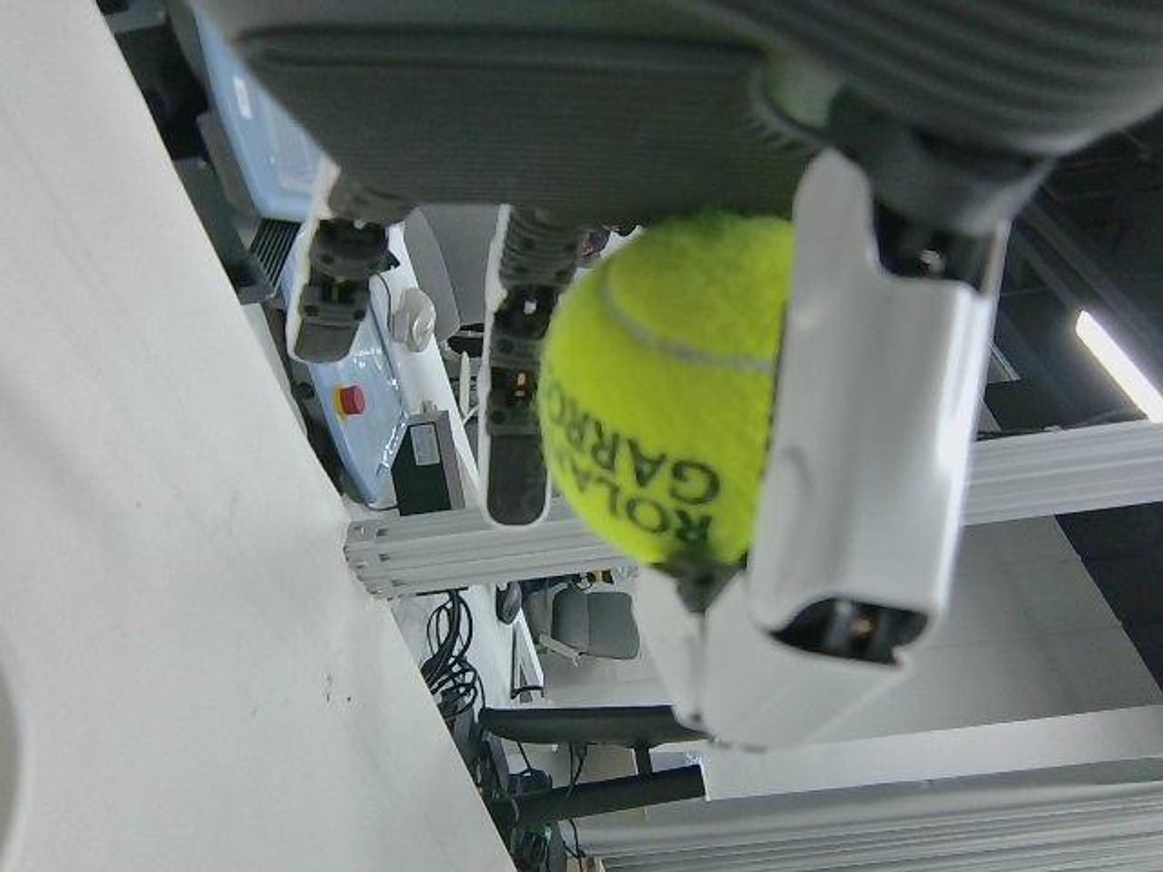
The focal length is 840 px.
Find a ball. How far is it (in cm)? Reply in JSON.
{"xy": [656, 386], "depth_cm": 10.7}
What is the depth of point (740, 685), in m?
0.093
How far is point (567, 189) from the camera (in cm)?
10.5
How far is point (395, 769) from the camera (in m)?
0.704
